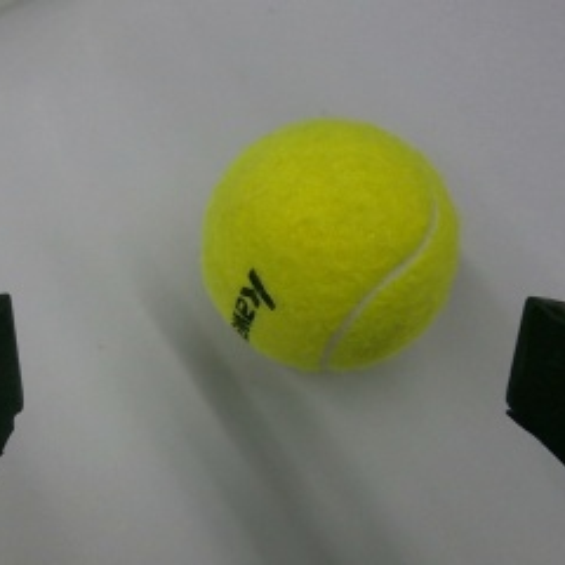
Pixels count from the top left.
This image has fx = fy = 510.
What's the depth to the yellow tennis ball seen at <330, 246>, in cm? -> 10.4 cm
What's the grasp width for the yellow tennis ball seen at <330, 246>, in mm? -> 58 mm
